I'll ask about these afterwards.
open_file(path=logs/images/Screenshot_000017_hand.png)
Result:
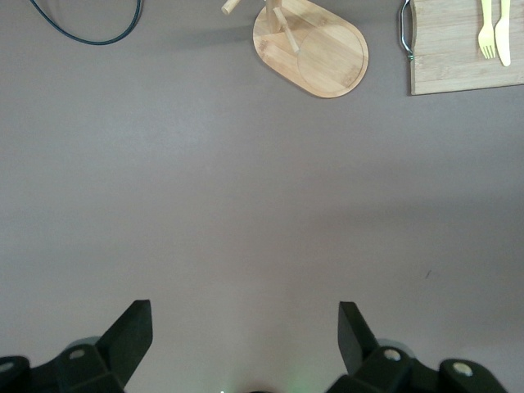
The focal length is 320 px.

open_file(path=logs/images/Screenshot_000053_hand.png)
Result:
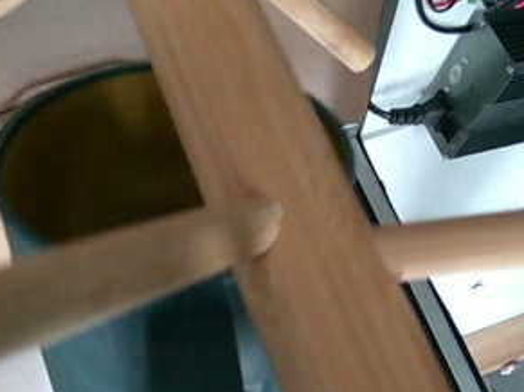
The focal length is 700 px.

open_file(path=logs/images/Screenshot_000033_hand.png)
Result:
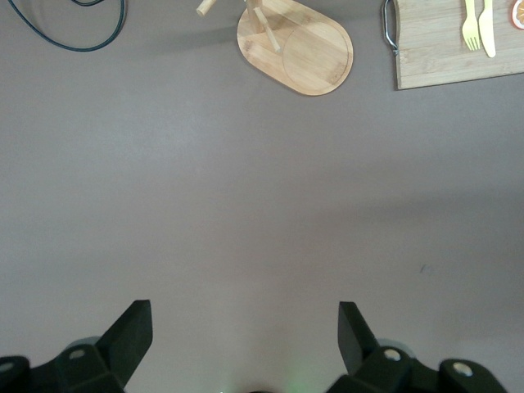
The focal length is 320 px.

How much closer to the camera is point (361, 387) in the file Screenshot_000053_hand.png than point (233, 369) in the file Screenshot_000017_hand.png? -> 0.603 metres
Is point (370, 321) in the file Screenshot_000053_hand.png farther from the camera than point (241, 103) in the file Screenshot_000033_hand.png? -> No
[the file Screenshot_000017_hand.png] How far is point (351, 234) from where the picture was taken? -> Approx. 0.639 metres
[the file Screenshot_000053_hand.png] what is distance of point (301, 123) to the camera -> Approx. 0.113 metres
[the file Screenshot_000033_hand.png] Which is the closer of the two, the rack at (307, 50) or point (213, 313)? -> The rack at (307, 50)
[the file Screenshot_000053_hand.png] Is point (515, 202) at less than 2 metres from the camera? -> Yes
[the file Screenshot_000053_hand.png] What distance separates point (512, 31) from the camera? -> Approx. 0.526 metres
